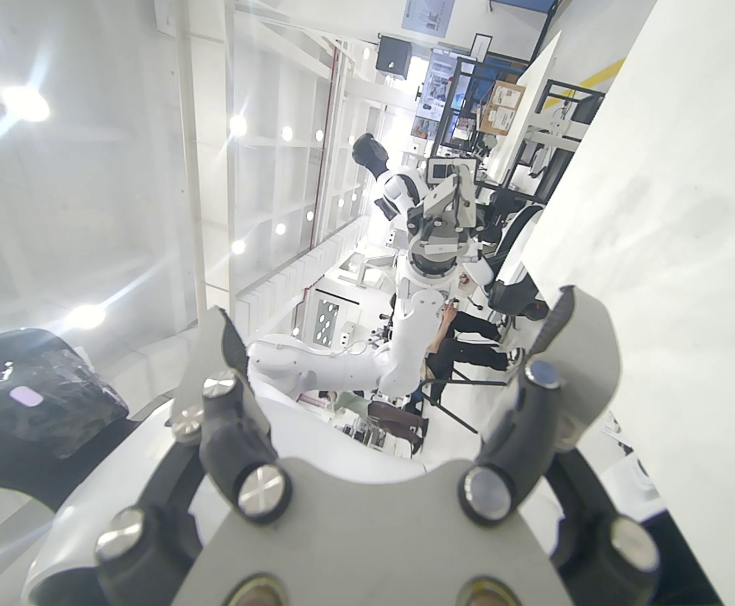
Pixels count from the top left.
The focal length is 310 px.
> am i right that the point at (237, 173) is further from camera than the point at (334, 272)
No.
> am i right that the point at (584, 80) is further from camera than the point at (169, 340)
No.
> am i right that the point at (711, 413) is further from camera than the point at (89, 264)
No.
> Could you estimate how far the point at (255, 98) is from the camera? [feet] Roughly is fine. Number only.
15
